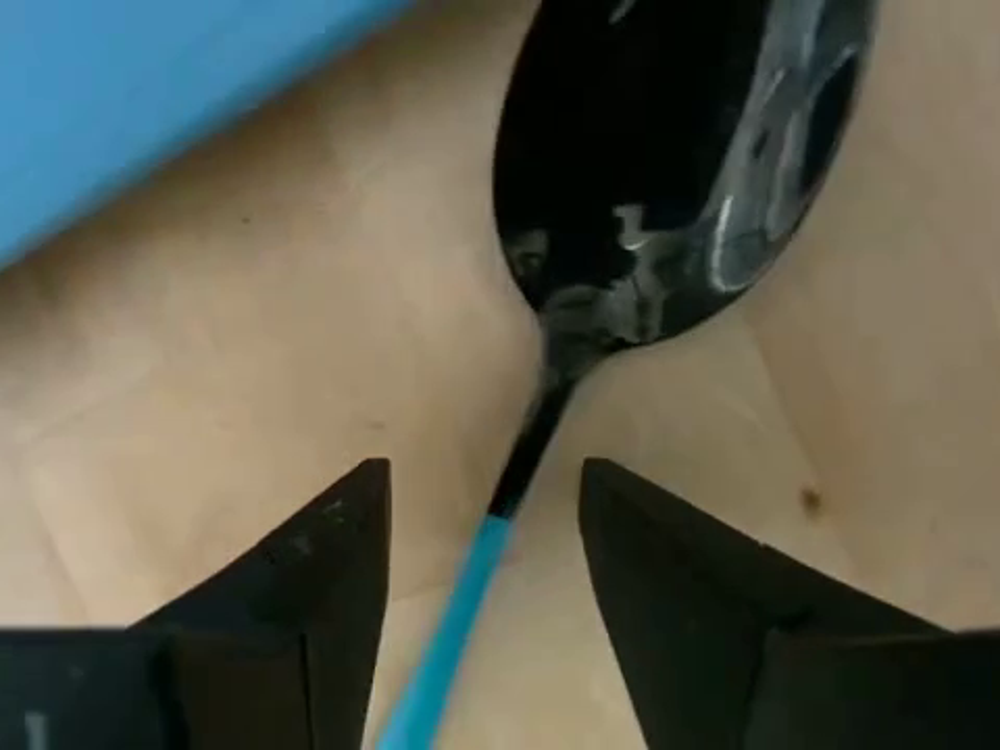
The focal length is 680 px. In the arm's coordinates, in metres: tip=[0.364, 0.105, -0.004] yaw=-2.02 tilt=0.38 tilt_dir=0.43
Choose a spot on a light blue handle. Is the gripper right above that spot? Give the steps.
Light blue handle: pixel (463, 594)
Going straight down, the gripper lands at: (502, 488)
Error right in the image ≈ -0.008 m
Error up in the image ≈ -0.020 m
Image right, in the arm's axes = (cos(yaw), sin(yaw)) = (cos(-2.02), sin(-2.02)) = (-0.434, -0.901)
Image up, in the arm's axes = (-sin(yaw), cos(yaw)) = (0.901, -0.434)
Move = error right * image right + error up * image up = -0.008 * (-0.434, -0.901) + (-0.020) * (0.901, -0.434) = (-0.015, 0.016) m
Goal = tip + move = (0.364, 0.105) + (-0.015, 0.016) = (0.349, 0.121) m
Distance to move = sqrt((-0.015)^2 + 0.016^2) = 0.022 m
Lined up (within 0.02 m)? 0.022 >= 0.02, so no
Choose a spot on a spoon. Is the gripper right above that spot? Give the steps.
Spoon: pixel (676, 146)
Going straight down, the gripper lands at: (502, 488)
Error right in the image ≈ 0.026 m
Error up in the image ≈ 0.052 m
Image right, in the arm's axes = (cos(yaw), sin(yaw)) = (cos(-2.02), sin(-2.02)) = (-0.434, -0.901)
Image up, in the arm's axes = (-sin(yaw), cos(yaw)) = (0.901, -0.434)
Move = error right * image right + error up * image up = 0.026 * (-0.434, -0.901) + 0.052 * (0.901, -0.434) = (0.036, -0.046) m
Goal = tip + move = (0.364, 0.105) + (0.036, -0.046) = (0.400, 0.059) m
Distance to move = sqrt(0.036^2 + (-0.046)^2) = 0.058 m
Lined up (within 0.02 m)? 0.058 >= 0.02, so no
